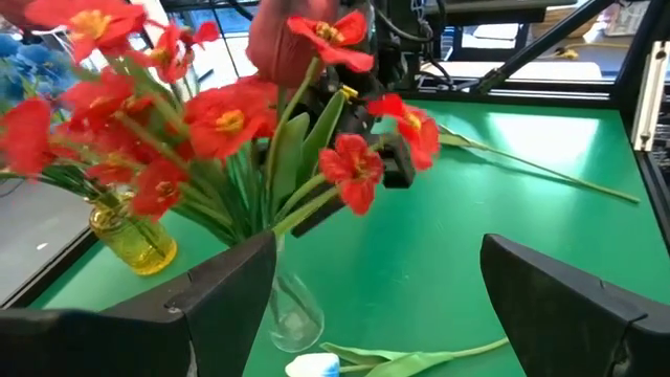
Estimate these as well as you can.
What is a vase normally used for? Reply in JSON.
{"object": "vase", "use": "holding flowers"}

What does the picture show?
A robot gripper's dark fingers reach over a green table with red flowers in a clear vase, a yellow vase to the left, and loose stems lying on the surface.

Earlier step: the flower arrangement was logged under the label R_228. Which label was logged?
The logged label was R_228.

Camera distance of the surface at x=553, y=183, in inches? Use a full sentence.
The photo places the surface at x=553, y=183 at a depth of 18.8 inches.

